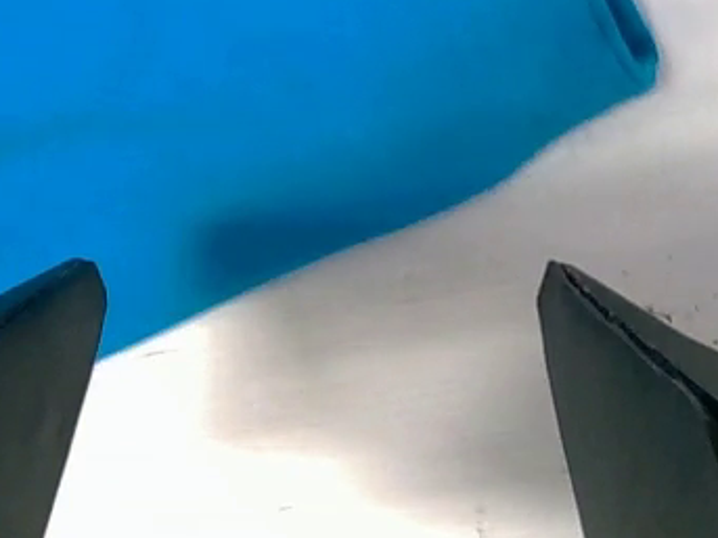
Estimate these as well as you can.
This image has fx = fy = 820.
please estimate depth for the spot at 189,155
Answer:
177 mm
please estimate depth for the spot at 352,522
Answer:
213 mm
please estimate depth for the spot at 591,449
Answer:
124 mm
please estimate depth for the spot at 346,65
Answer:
161 mm
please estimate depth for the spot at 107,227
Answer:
189 mm
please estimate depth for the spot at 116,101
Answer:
174 mm
